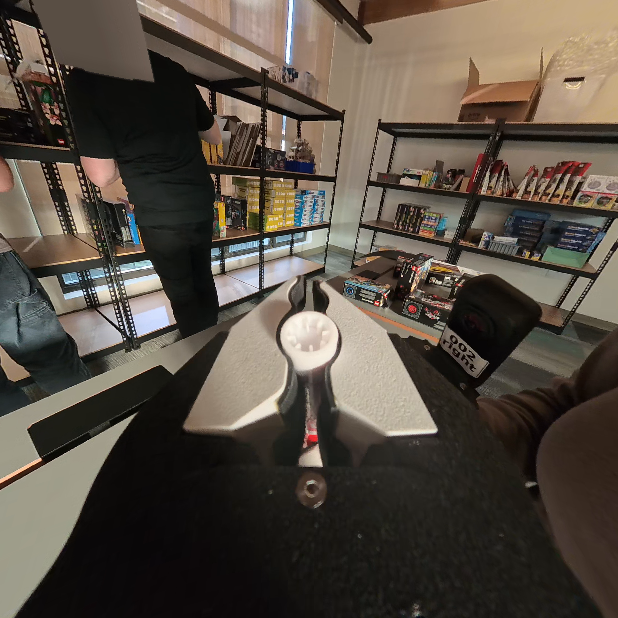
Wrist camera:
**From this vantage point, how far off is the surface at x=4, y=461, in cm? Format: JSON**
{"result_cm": 44.8}

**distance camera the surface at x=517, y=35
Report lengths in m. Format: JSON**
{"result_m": 2.599}

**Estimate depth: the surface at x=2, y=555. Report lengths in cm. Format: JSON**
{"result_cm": 34.6}

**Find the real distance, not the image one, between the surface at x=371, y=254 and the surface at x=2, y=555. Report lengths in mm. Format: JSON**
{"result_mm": 2162}

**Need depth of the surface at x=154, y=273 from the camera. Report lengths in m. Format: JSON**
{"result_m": 2.439}

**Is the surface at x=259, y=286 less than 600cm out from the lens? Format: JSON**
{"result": true}

